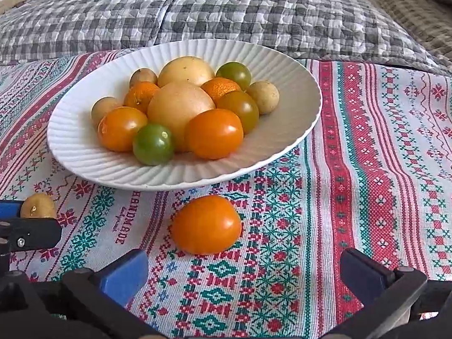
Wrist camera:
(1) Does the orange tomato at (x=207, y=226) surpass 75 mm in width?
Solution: Nope
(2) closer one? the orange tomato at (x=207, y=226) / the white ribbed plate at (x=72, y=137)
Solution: The orange tomato
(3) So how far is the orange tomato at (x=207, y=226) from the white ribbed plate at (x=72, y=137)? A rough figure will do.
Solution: 13 cm
